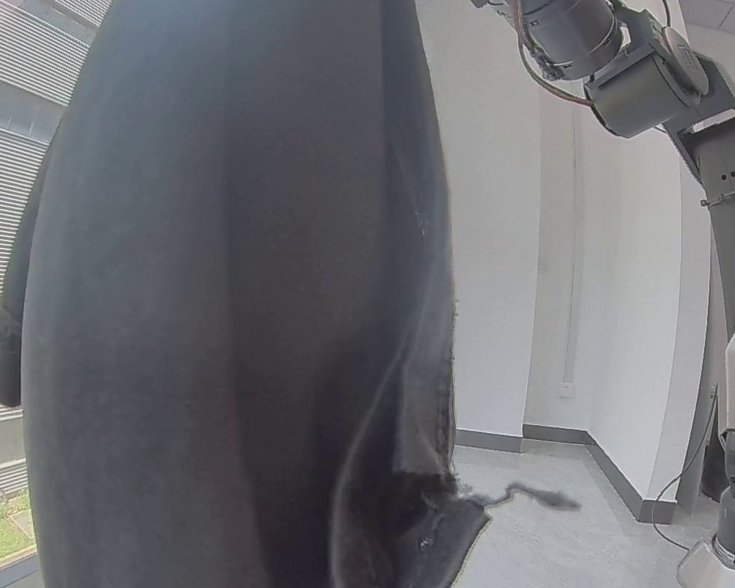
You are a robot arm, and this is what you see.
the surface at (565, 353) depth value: 2.0 m
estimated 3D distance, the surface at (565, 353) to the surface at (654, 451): 0.9 m
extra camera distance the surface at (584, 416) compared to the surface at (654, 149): 0.6 m
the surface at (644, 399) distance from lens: 1.3 m
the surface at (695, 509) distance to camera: 1.1 m
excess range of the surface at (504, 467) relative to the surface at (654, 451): 0.4 m
